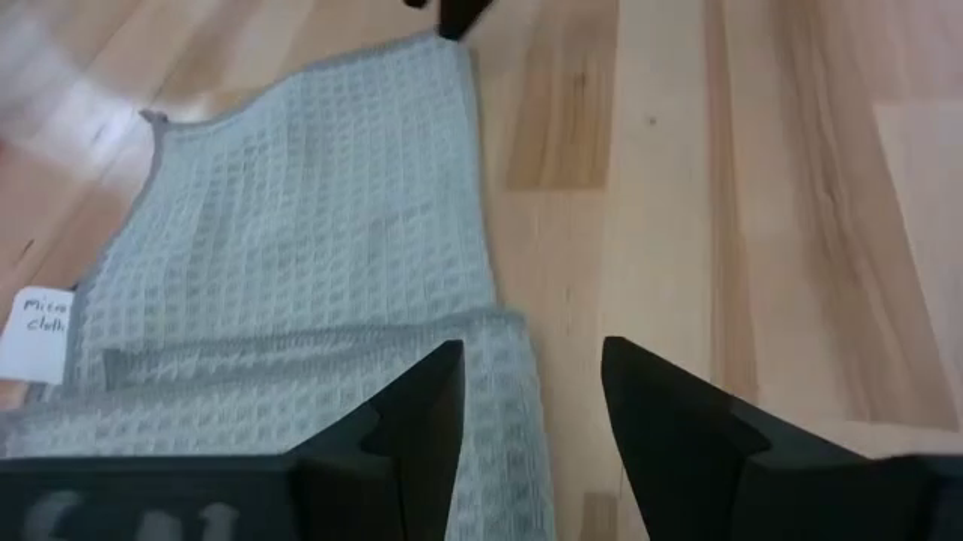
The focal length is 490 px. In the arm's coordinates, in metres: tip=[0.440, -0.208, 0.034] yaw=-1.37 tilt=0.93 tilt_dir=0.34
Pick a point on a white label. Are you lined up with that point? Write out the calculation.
White label: at (44, 322)
Spot straight below the gripper: (545, 410)
Gap right in the image ≈ -0.196 m
Gap up in the image ≈ 0.046 m
Image right, in the arm's axes = (cos(yaw), sin(yaw)) = (cos(-1.37), sin(-1.37)) = (0.199, -0.980)
Image up, in the arm's axes = (-sin(yaw), cos(yaw)) = (0.980, 0.199)
Move = gap right × image right + gap up × image up = -0.196 × (0.199, -0.980) + 0.046 × (0.980, 0.199) = (0.006, 0.201) m
Goal = tip + move = (0.440, -0.208) + (0.006, 0.201) = (0.446, -0.007) m
Length of the move = √(0.006² + 0.201²) = 0.201 m
Lined up (within 0.02 m)? 0.201 ≥ 0.02, so no
